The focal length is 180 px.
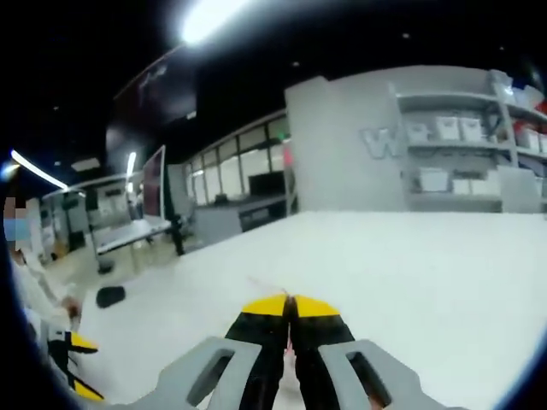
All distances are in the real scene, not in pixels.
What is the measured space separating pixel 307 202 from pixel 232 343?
3082 mm

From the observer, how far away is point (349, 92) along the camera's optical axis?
2.44m

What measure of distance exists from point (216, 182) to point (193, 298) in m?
4.97

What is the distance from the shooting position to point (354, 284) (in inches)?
12.40

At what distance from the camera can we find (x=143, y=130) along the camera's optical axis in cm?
44.5

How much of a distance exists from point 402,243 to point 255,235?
0.56 m

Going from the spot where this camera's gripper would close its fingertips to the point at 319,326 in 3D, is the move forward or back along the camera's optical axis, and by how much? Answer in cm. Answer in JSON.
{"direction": "back", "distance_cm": 5.9}

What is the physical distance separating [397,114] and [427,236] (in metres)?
2.02

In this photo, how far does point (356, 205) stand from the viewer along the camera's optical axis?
2774mm

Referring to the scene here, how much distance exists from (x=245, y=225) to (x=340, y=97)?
258.5 centimetres

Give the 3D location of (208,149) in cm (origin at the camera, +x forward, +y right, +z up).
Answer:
(480.3, -225.3, 181.7)

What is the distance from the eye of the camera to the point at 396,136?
228.2cm

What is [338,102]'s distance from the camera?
2.58m

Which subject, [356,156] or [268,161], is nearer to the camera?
[356,156]

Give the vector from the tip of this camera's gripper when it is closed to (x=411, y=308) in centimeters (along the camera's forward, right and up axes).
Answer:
(7.7, 19.2, -10.0)

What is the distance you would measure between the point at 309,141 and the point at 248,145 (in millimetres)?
1913

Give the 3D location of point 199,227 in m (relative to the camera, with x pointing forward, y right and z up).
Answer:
(2.815, -1.430, -0.276)

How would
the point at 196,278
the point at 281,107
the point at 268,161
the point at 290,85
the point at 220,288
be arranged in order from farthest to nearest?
1. the point at 268,161
2. the point at 281,107
3. the point at 290,85
4. the point at 196,278
5. the point at 220,288

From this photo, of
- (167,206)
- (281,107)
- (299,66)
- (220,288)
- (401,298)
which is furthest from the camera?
(281,107)

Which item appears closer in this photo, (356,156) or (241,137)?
(356,156)

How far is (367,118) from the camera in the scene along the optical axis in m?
2.44

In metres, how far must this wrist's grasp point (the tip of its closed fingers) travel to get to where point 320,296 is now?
0.20

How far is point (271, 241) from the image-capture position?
646 millimetres

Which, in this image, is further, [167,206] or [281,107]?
[281,107]

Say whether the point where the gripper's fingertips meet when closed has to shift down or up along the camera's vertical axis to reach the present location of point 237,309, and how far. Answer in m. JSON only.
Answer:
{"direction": "down", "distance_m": 0.121}

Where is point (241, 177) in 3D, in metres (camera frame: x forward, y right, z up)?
(4.476, -1.093, 0.869)

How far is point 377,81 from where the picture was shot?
6.986 ft
